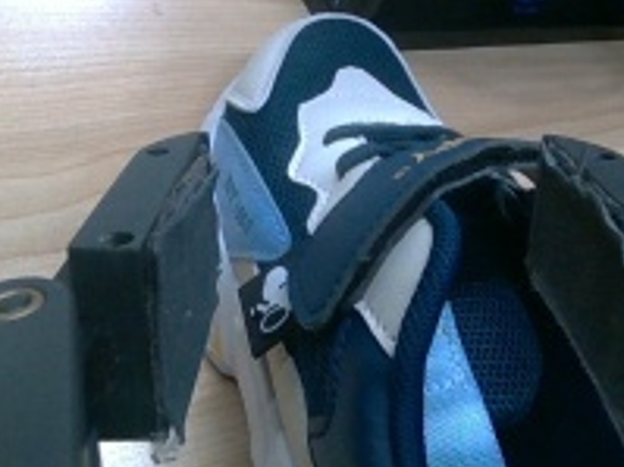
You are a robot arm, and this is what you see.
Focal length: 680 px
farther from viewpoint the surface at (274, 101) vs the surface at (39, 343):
The surface at (274, 101)
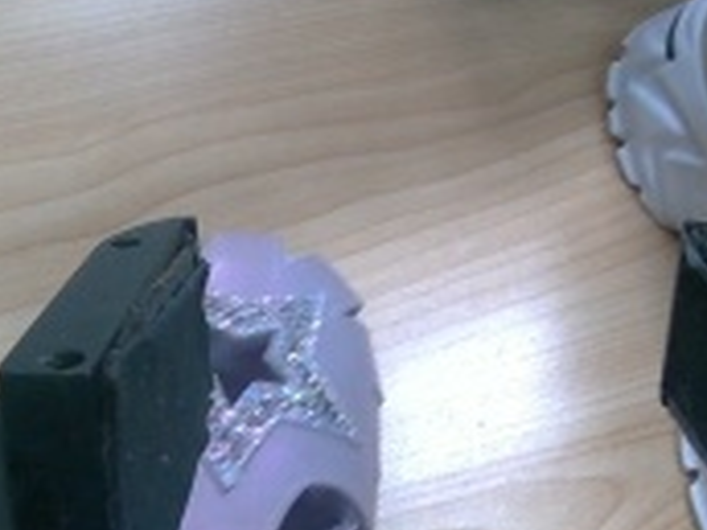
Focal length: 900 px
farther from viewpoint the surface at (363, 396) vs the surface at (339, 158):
The surface at (339, 158)
